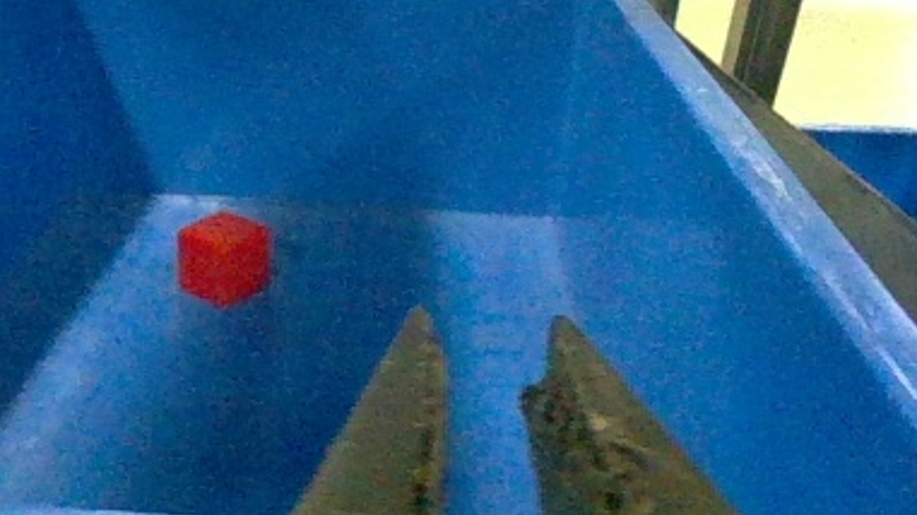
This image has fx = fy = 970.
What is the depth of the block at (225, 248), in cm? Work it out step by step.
Physical span ≈ 5.3 cm
Edge pixels: (225, 210), (225, 306)
Apparent span = 306 - 210 = 96 px
Depth = focal length × physical span / apparent span = 970 × 5.3 / 96 = 53.6 cm
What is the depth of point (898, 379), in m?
0.20
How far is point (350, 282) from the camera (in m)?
0.54
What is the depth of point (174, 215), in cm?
60.7
